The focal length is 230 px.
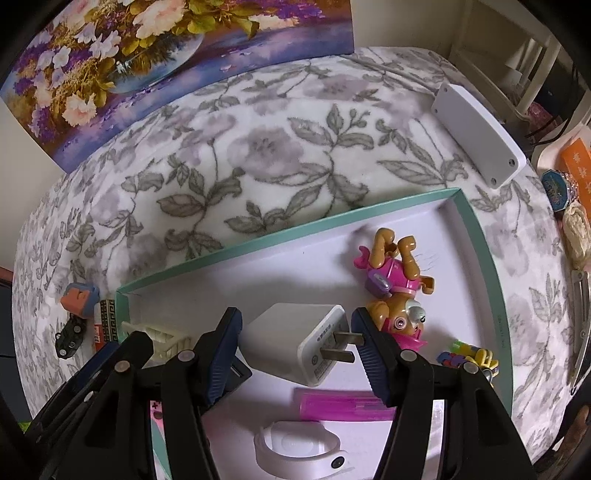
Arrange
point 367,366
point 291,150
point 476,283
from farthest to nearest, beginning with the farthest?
point 291,150, point 476,283, point 367,366

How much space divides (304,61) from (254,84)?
0.083 metres

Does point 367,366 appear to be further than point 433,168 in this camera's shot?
No

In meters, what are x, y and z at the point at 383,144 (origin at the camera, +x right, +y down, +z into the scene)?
(0.083, -0.100, 0.180)

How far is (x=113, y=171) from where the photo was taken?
0.757ft

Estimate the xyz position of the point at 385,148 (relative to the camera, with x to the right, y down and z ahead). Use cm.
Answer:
(8.3, -9.6, 17.9)

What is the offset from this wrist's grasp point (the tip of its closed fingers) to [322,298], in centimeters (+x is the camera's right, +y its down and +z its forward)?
(1.8, -0.5, 2.5)

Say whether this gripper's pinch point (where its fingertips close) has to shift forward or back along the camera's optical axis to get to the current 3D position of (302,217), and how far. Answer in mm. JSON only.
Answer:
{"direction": "forward", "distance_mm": 44}

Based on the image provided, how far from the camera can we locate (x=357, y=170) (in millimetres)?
177

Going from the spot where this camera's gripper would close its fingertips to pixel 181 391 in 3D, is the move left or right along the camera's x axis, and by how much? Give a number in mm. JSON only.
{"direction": "left", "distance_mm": 37}

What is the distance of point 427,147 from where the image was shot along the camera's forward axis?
175 millimetres

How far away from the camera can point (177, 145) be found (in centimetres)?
21.6

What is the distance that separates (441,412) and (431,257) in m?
0.127

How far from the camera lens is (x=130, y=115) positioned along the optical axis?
242 millimetres

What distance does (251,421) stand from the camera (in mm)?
136

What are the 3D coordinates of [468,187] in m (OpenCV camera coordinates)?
(0.164, -0.062, 0.160)

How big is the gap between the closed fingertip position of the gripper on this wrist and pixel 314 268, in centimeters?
4.3

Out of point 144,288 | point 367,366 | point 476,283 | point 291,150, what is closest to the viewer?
point 367,366

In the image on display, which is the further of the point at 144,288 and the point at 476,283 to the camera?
the point at 144,288

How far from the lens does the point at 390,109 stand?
190mm

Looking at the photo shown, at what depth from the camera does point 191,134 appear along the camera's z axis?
21.7cm

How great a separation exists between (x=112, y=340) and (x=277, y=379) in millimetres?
163

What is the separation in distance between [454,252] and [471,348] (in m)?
0.077

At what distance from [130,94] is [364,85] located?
1.095 ft

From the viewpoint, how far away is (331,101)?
196 mm

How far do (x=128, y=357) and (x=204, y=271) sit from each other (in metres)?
0.098

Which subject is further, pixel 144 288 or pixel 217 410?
pixel 144 288
